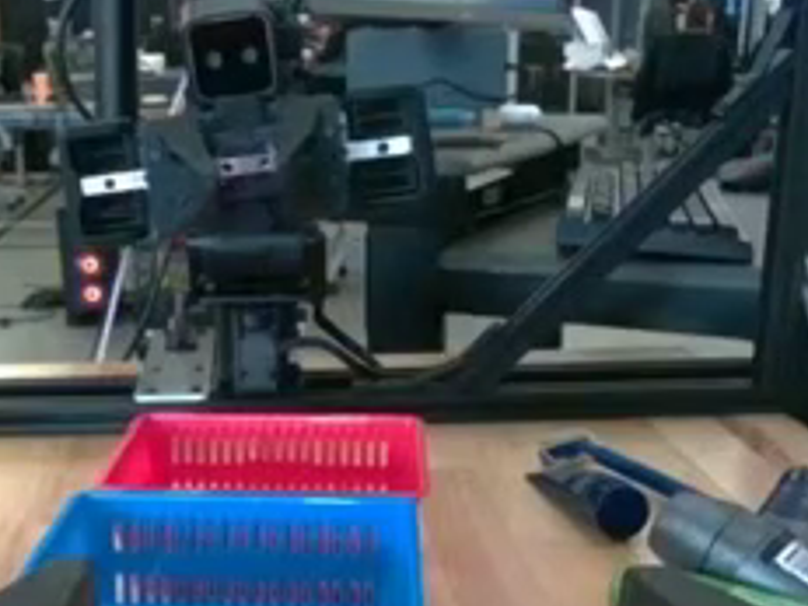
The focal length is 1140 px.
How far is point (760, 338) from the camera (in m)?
0.710
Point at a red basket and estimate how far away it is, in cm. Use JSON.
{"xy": [190, 450], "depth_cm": 51.8}
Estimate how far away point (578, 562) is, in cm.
50.0
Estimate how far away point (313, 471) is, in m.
0.519
